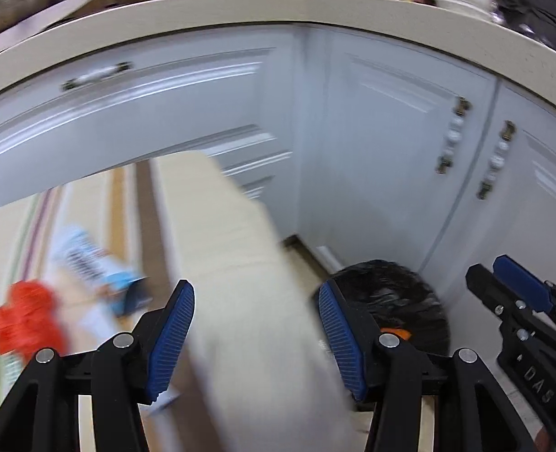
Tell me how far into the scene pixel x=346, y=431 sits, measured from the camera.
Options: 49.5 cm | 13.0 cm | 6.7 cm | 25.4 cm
13.0 cm
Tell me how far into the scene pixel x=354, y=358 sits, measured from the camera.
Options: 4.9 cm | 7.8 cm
7.8 cm
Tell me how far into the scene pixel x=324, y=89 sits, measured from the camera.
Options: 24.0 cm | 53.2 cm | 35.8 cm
53.2 cm
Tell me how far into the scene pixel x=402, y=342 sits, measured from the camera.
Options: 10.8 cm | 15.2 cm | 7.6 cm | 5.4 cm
7.6 cm
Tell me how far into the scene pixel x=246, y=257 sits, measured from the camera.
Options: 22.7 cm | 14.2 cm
22.7 cm
